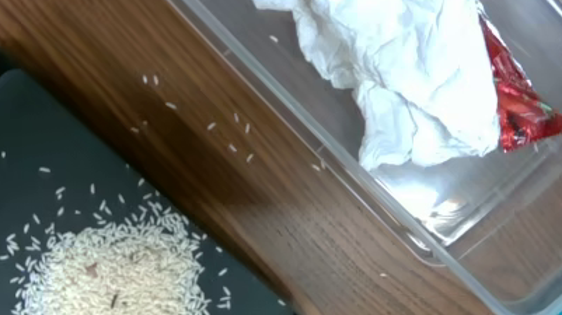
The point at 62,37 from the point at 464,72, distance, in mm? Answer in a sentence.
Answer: The actual distance between the point at 62,37 and the point at 464,72 is close to 242 millimetres.
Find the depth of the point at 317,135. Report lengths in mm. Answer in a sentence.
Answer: The point at 317,135 has a depth from the camera of 296 millimetres.
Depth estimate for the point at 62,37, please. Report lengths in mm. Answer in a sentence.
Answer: The point at 62,37 has a depth from the camera of 293 millimetres.
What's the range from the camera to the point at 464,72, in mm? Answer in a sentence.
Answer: From the viewpoint of this photo, the point at 464,72 is 244 millimetres away.
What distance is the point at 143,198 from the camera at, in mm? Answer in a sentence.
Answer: Relative to the camera, the point at 143,198 sits at a depth of 296 millimetres.
